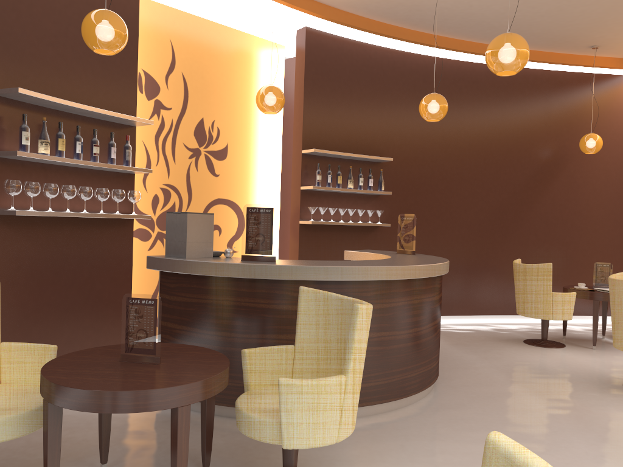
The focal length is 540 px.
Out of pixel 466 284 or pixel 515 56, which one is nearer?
pixel 515 56

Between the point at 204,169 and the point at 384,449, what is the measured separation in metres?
4.22

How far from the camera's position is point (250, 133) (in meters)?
7.04

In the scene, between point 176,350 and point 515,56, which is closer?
point 176,350

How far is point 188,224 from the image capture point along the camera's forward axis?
3967 millimetres

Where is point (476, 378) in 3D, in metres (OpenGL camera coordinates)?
(1.52, -1.34, -5.00)

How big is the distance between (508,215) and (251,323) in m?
5.53

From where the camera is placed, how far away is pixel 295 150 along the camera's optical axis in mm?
6761

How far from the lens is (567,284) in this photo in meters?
8.22

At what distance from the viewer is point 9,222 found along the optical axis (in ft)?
13.3

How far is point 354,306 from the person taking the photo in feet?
8.36

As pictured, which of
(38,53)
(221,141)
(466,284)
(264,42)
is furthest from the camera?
(466,284)

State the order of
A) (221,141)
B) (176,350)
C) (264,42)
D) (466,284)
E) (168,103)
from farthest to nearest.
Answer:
(466,284)
(264,42)
(221,141)
(168,103)
(176,350)

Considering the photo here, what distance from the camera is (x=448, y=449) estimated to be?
3.39 meters

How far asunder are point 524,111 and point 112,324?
645 cm

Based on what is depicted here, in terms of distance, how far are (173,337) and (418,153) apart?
15.8 feet

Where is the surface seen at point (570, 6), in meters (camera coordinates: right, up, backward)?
(3.01, 2.64, -6.28)

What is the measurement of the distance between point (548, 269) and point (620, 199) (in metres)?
3.02

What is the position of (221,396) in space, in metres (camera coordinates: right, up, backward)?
(-0.63, -1.14, -3.78)

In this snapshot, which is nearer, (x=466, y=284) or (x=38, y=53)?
(x=38, y=53)

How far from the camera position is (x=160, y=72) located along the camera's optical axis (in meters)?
6.10

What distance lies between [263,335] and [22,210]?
7.00 ft

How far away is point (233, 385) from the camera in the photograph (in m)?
3.75
